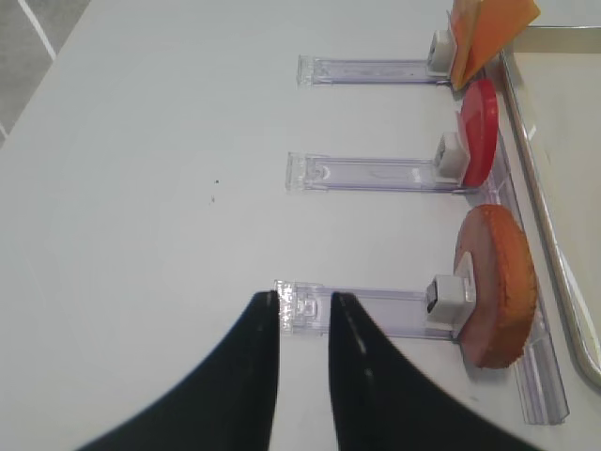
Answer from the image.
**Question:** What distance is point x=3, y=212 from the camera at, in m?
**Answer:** Point x=3, y=212 sits about 0.402m away.

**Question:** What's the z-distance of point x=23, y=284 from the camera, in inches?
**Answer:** About 14.2in.

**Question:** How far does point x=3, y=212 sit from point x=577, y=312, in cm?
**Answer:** The distance is about 46.2cm.

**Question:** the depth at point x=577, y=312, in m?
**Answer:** It's 0.320m away.

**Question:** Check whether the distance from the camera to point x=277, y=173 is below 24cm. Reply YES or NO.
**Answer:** NO

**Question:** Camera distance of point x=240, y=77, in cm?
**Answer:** Close to 49.2cm.

